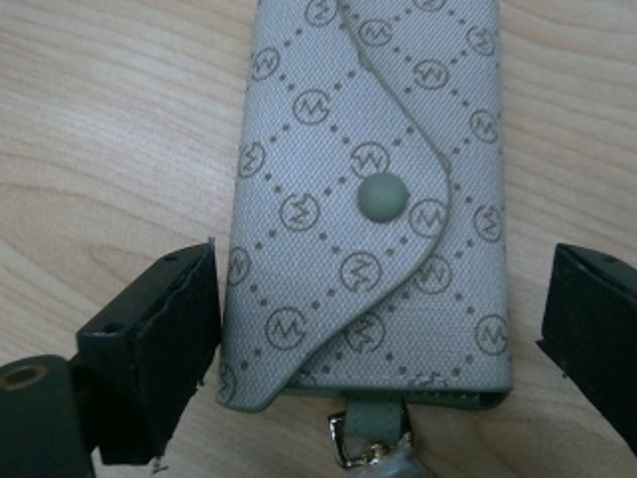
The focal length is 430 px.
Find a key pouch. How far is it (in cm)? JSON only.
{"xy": [369, 200], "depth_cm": 9.0}
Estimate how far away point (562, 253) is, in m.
0.083
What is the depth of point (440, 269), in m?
0.092
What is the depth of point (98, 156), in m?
0.119
